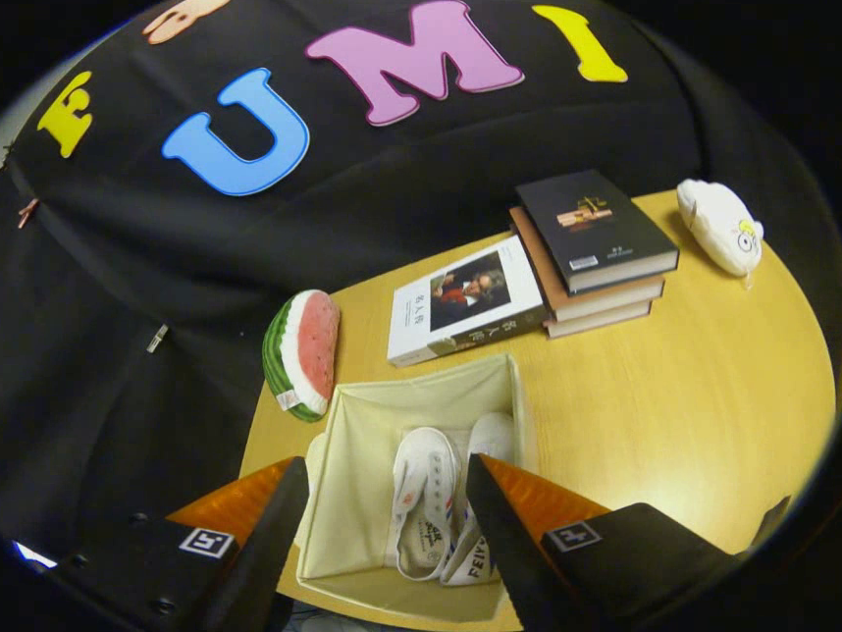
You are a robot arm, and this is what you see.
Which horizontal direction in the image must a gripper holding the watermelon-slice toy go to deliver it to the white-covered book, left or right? right
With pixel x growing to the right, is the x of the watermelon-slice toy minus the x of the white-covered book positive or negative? negative
